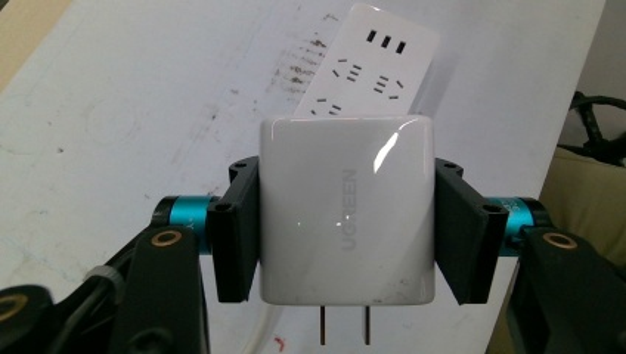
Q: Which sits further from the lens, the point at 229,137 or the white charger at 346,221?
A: I'd go with the point at 229,137.
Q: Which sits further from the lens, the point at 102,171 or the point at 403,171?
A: I'd go with the point at 102,171.
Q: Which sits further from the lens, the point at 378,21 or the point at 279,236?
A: I'd go with the point at 378,21.
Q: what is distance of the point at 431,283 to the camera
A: Roughly 90 millimetres from the viewpoint.
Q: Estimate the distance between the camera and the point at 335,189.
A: Maybe 89 millimetres.
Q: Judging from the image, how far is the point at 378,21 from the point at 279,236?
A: Around 263 millimetres.
